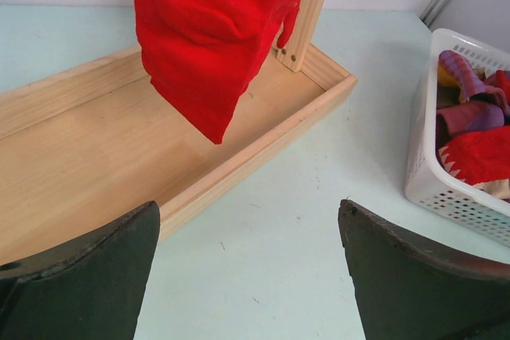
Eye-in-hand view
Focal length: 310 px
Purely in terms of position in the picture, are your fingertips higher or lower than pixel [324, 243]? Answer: Higher.
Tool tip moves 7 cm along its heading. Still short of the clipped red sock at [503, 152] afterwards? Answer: Yep.
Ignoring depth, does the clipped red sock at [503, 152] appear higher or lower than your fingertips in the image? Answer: Higher.
